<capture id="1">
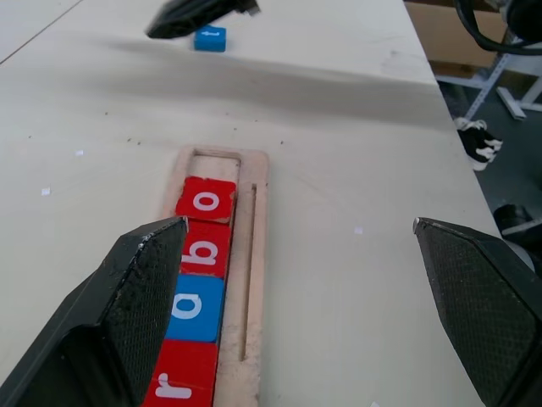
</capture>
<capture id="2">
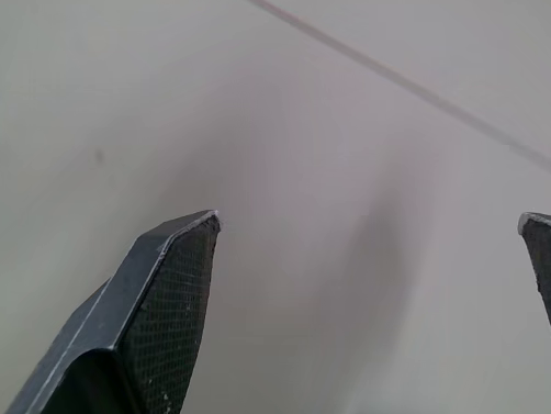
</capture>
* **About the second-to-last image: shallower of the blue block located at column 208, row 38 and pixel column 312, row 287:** Pixel column 312, row 287
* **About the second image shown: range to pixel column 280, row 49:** 18.6 cm
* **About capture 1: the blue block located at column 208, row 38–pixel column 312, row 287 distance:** 26.0 cm
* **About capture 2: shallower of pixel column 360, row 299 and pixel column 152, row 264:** Pixel column 152, row 264
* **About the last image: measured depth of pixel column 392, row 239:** 15.5 cm
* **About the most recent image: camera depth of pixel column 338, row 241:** 14.9 cm
